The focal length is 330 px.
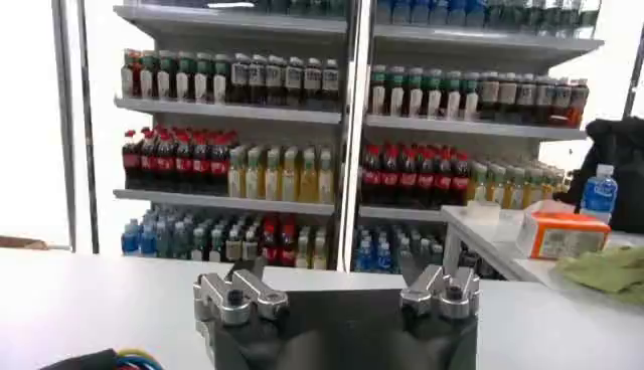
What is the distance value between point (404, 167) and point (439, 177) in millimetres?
144

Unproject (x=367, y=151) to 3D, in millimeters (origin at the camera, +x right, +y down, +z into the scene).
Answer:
(168, -161, 1346)

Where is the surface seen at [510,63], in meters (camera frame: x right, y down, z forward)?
(0.860, -0.593, 1.538)

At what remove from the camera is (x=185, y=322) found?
1.360 ft

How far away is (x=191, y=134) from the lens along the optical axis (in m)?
1.436

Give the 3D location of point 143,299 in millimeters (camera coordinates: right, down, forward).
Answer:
(-254, 150, 459)

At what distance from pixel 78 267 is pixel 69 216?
184.0cm

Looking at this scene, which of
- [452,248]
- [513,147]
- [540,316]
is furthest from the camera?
[513,147]

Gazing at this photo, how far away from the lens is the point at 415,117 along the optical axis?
1.306 meters

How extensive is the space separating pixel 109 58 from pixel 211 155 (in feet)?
3.590

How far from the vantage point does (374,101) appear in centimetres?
127.6

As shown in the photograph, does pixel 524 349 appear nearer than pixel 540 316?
Yes

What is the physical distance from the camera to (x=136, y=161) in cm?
132.0

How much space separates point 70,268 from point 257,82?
949mm

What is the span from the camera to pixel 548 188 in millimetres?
1313

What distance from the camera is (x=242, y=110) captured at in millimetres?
1266

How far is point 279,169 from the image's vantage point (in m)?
1.332

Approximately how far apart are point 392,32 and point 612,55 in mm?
1272

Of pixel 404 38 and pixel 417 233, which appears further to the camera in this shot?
pixel 417 233

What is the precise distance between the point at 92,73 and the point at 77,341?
1999 mm

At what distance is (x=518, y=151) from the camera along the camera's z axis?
64.28 inches

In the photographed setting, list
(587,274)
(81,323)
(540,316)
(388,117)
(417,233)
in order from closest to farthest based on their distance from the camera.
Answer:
(81,323)
(540,316)
(587,274)
(388,117)
(417,233)

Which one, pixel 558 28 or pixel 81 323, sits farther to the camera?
pixel 558 28
